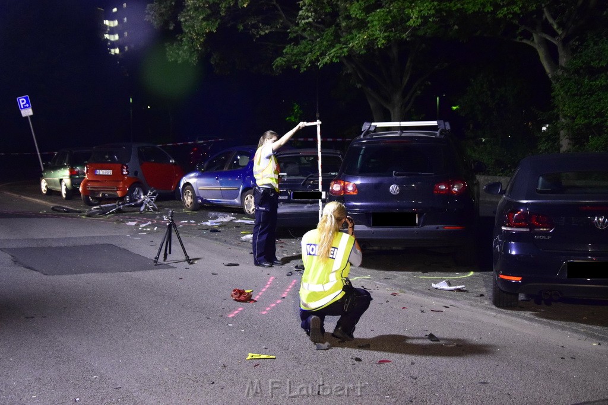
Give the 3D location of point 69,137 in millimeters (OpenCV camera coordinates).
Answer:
(-17659, -4879, 54281)

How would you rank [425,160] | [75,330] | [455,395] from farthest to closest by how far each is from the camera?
[425,160] > [75,330] > [455,395]

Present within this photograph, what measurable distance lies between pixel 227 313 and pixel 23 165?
46.9 m

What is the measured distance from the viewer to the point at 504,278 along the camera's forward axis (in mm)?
6480

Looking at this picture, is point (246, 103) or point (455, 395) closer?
point (455, 395)

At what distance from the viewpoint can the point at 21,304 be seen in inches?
287

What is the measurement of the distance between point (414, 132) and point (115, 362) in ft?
16.8

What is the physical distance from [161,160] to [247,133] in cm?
2243

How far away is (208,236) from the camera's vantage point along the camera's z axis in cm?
1255

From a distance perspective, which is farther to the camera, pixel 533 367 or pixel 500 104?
pixel 500 104

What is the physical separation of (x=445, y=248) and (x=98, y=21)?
4659 cm

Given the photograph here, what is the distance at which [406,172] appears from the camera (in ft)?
28.7

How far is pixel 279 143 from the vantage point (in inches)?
355

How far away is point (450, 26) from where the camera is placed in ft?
72.9

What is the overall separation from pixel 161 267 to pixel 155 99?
42.3 m

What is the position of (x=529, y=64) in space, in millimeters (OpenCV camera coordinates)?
(8464, -5175, 27047)

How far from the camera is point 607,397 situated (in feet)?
15.3

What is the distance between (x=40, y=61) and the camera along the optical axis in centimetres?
4819

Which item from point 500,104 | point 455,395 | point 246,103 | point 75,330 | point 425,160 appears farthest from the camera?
point 246,103

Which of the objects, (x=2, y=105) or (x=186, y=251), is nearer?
(x=186, y=251)

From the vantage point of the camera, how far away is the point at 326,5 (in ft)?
71.1

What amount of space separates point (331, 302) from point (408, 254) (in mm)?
4971

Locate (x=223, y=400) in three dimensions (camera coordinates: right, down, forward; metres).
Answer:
(-0.51, 1.27, 4.60)
